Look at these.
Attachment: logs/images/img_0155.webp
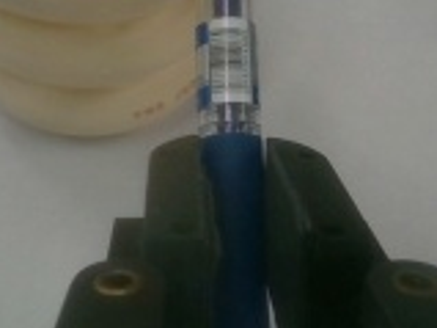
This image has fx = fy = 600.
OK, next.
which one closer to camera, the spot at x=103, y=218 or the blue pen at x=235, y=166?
blue pen at x=235, y=166
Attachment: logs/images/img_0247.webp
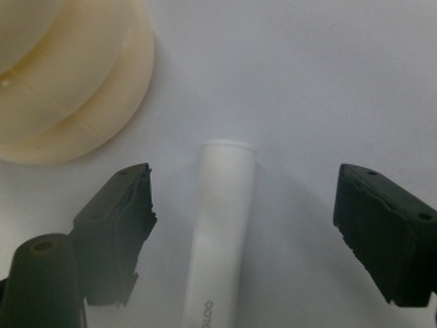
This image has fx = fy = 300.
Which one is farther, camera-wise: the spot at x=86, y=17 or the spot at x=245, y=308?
spot at x=245, y=308
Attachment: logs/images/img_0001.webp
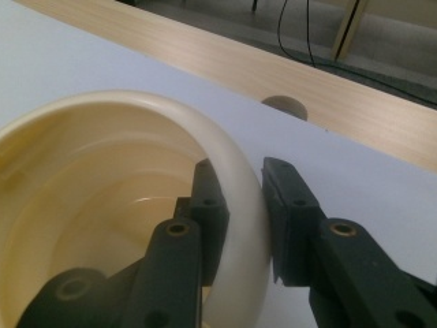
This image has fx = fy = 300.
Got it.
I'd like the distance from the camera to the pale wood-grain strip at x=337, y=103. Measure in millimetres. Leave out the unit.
305
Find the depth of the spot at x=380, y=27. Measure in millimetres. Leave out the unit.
1529
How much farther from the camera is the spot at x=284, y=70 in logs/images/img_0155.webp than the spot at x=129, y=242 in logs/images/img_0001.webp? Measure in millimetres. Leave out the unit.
90
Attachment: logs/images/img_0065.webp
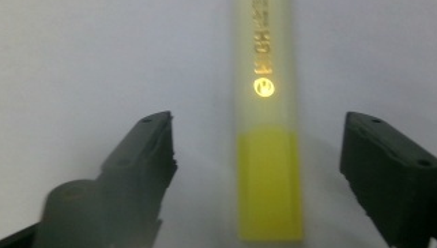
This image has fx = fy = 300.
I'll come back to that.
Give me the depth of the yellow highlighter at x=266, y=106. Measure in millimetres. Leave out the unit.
119
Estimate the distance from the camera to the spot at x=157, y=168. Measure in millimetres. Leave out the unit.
82
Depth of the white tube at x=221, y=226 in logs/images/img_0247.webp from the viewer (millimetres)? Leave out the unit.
114
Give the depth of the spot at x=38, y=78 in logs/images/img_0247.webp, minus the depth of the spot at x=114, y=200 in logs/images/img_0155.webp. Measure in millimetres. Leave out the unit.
-127
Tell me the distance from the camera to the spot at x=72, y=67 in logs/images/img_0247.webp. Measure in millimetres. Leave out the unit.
94
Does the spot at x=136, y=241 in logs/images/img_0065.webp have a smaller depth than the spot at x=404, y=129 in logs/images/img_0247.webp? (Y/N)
Y.
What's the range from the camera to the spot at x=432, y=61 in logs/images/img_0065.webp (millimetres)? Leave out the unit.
126
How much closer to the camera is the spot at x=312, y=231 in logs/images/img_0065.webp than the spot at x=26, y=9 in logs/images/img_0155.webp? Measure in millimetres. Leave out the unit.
36
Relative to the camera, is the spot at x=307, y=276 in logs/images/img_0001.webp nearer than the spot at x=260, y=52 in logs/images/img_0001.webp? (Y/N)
Y.
